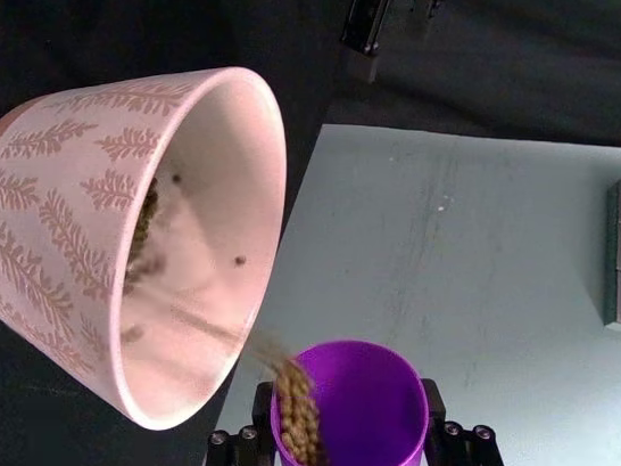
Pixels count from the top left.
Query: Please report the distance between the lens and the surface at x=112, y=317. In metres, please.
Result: 0.116
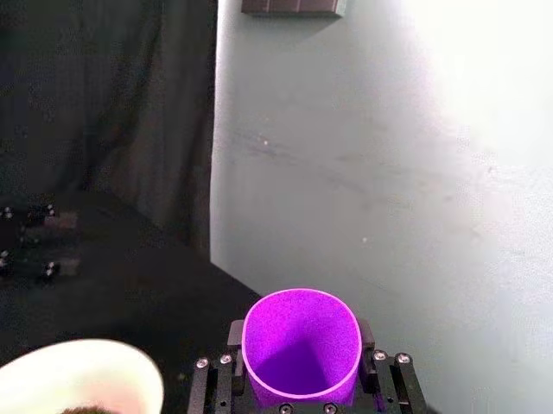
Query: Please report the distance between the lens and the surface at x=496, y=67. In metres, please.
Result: 0.537
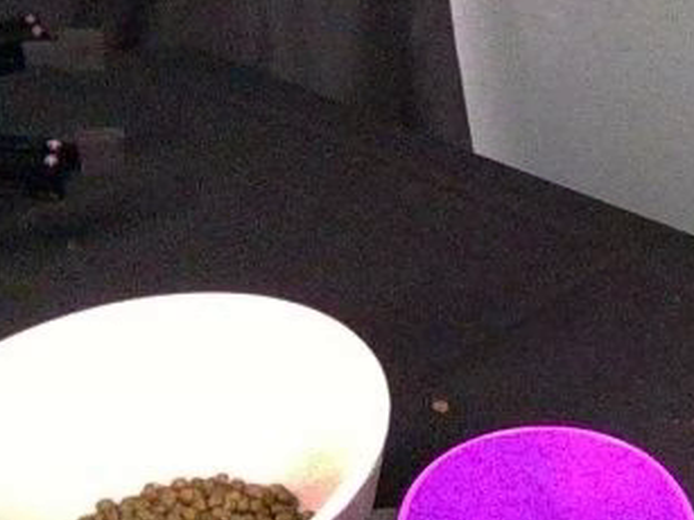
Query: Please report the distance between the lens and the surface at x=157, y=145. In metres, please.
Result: 0.644
